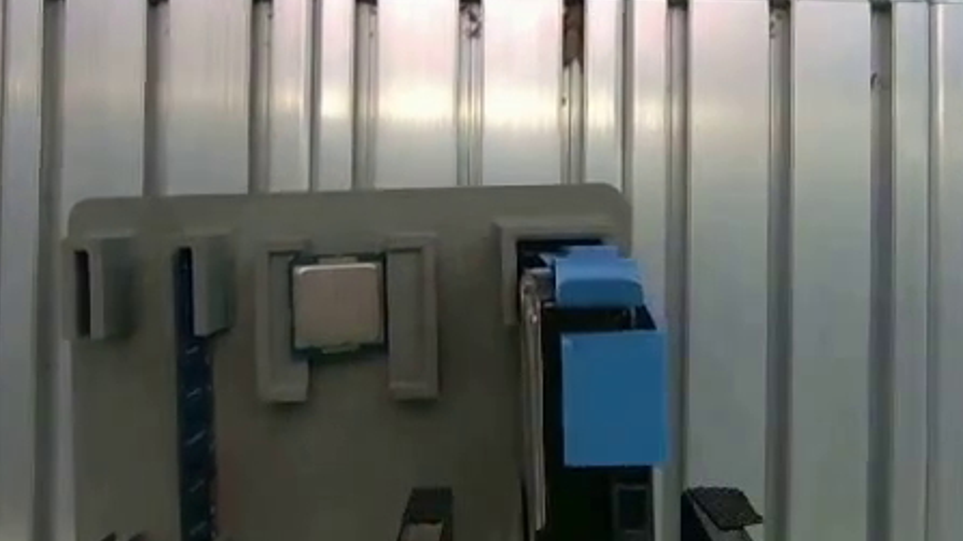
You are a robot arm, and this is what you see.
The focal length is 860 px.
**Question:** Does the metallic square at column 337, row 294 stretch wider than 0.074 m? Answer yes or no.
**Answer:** no

